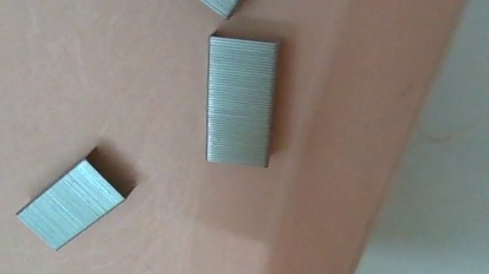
How wide should I open the fingers to get around the staples at pixel 240,99? Reply in plain English.

I'd say 12 mm.

For the salmon-pink tray at pixel 373,56 and the staples at pixel 240,99, whose distance to the camera is larger? Reply in plain English.

Probably the staples.

what's the real distance the staples at pixel 240,99 to the salmon-pink tray at pixel 373,56
Reply in plain English.

approx 30 mm

Length of the staples at pixel 240,99 (longest side)? Reply in plain English.

close to 25 mm

